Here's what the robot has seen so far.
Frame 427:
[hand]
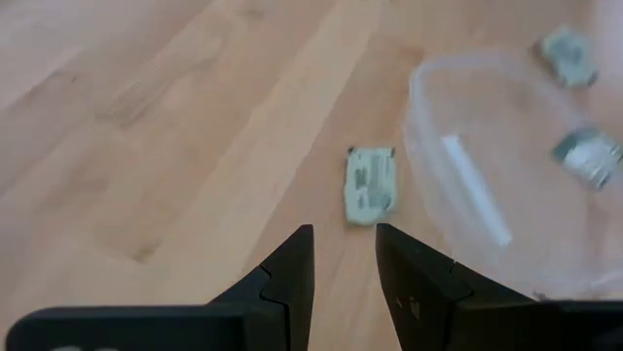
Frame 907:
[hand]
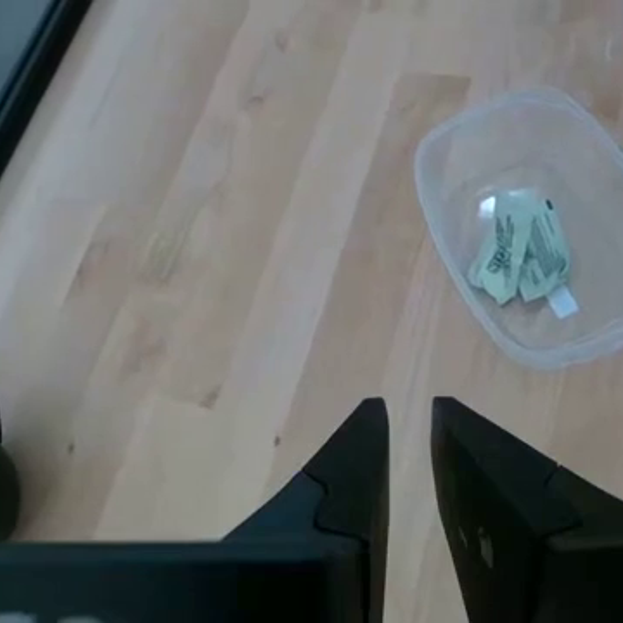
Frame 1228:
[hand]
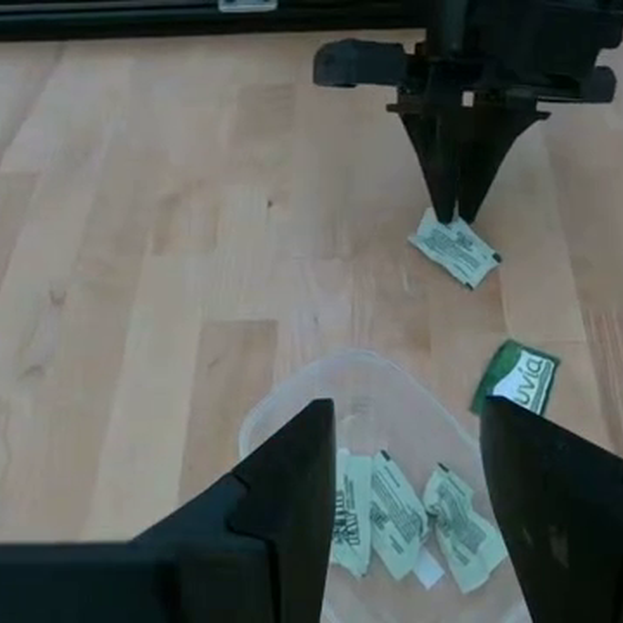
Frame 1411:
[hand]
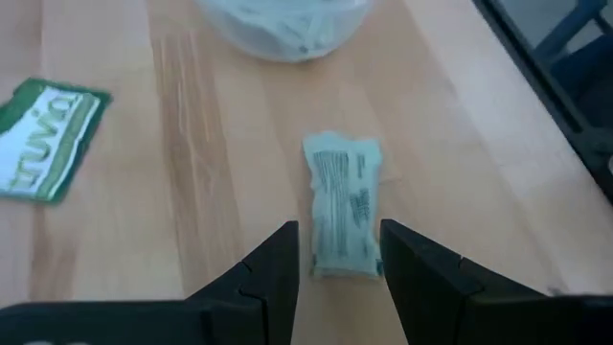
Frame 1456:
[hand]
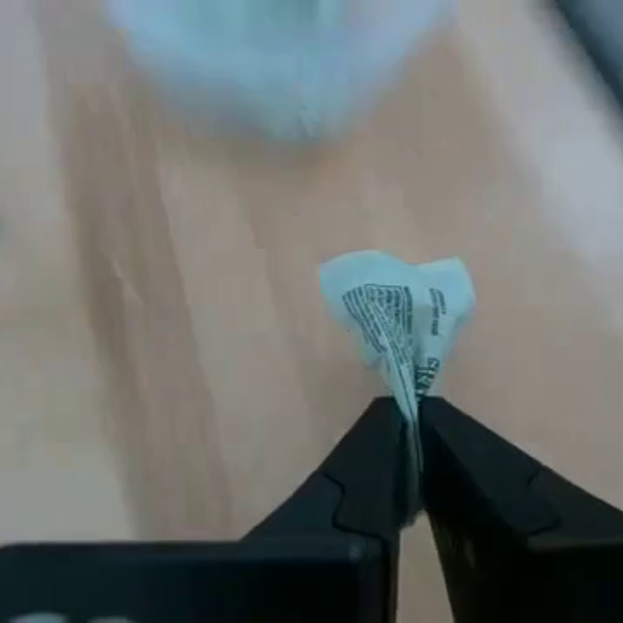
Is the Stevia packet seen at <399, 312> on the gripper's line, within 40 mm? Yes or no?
Yes
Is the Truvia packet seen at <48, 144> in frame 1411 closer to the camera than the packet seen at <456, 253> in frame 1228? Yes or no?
Yes
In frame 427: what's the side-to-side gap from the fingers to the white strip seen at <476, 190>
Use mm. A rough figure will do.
Right by 97 mm
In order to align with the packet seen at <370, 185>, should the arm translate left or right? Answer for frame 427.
Right
